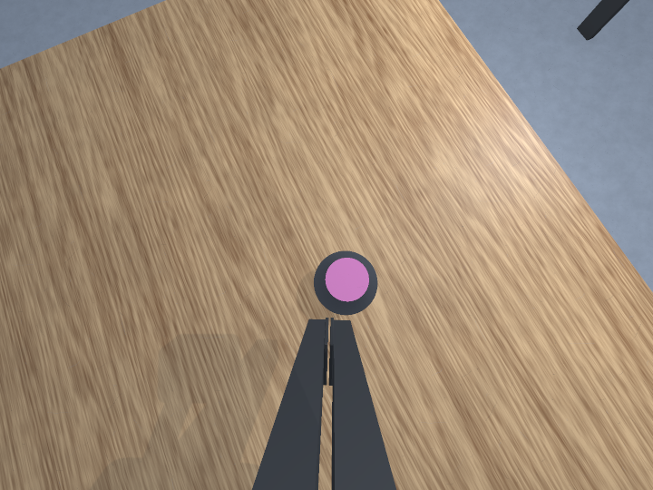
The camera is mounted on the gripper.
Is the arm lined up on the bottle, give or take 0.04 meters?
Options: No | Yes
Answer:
Yes
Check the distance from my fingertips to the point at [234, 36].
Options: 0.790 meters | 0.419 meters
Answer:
0.419 meters
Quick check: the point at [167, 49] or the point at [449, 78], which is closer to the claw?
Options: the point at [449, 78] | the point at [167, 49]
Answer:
the point at [449, 78]
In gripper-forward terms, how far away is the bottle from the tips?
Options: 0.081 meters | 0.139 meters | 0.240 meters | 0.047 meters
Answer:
0.081 meters
